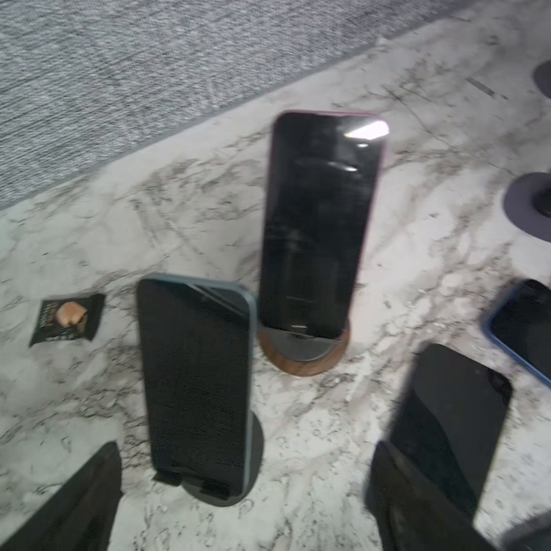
**Question:** To drag a cursor across this photo from the black snack packet at column 67, row 316 to the blue-edged phone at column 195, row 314, which way would you move the mouse, left or right? Answer in JSON.
**Answer:** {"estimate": "right"}

**Question:** If you extend the line from the black snack packet at column 67, row 316 through the blue-edged phone beyond the blue-edged phone, does it keep heading left or right horizontally? Answer in JSON.
**Answer:** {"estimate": "right"}

**Question:** Moving at the same steady speed straight from the camera, which could the gripper reach first, the blue-edged phone or the black snack packet at column 67, row 316? Answer in JSON.
**Answer:** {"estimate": "the blue-edged phone"}

**Question:** Imagine arms parked at each side of the frame. Which arm, left or right, would need to stretch more to reach the dark round stand at column 550, row 207? Answer in JSON.
**Answer:** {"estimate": "left"}

**Question:** Towing the black snack packet at column 67, row 316 and the blue-edged phone away from the lens together, is the blue-edged phone the trailing one? Answer in JSON.
**Answer:** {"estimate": "yes"}

